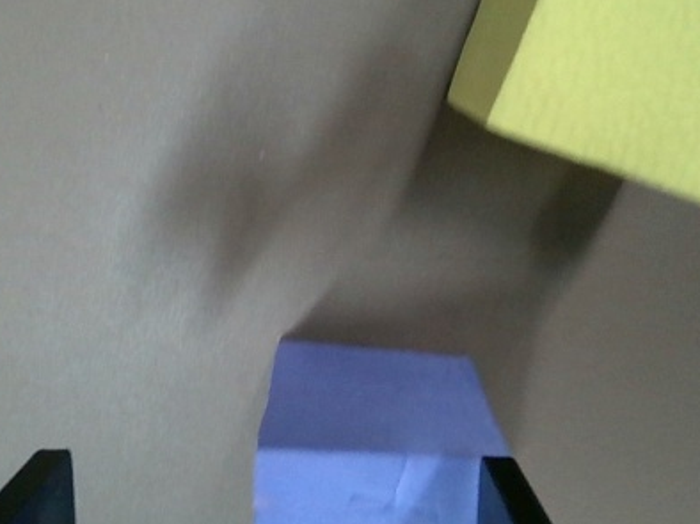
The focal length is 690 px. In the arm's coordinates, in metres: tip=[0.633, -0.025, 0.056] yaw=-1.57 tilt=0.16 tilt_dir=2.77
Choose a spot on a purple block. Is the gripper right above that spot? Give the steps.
Purple block: at (368, 507)
Where the gripper would land: (278, 482)
Gap right in the picture ≈ 0.022 m
Gap up in the picture ≈ -0.008 m
Picture right, in the arm's axes = (cos(yaw), sin(yaw)) = (cos(-1.57), sin(-1.57)) = (0.001, -1.000)
Picture up, in the arm's axes = (-sin(yaw), cos(yaw)) = (1.000, 0.001)
Move = gap right · picture right + gap up · picture up = 0.022 · (0.001, -1.000) + (-0.008) · (1.000, 0.001) = (-0.008, -0.022) m
Target = tip + move = (0.633, -0.025) + (-0.008, -0.022) = (0.625, -0.047) m
Distance to move = √((-0.008)² + (-0.022)²) = 0.023 m
Lined up (within 0.02 m)? 0.023 ≥ 0.02, so no
